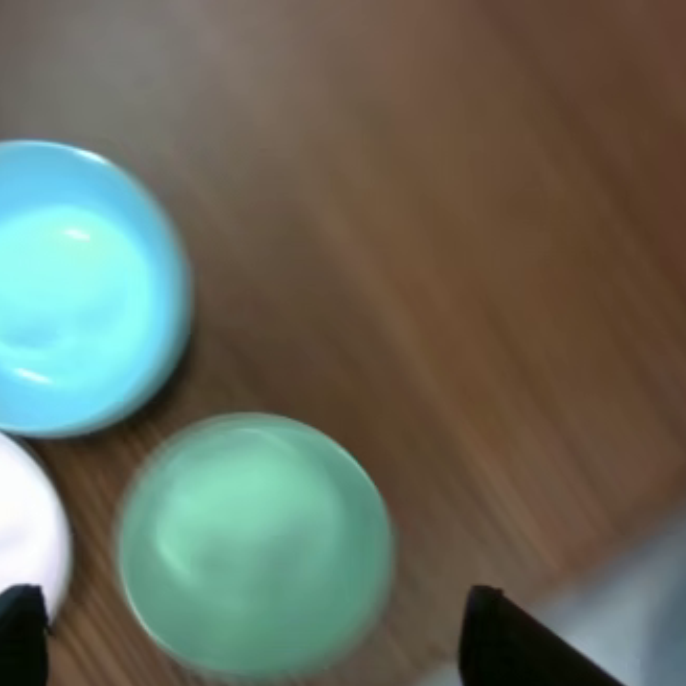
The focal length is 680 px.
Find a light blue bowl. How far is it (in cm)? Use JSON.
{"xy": [36, 264], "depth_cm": 31.9}
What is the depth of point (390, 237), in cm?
33.6
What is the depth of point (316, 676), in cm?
35.7
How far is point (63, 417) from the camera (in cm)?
30.2
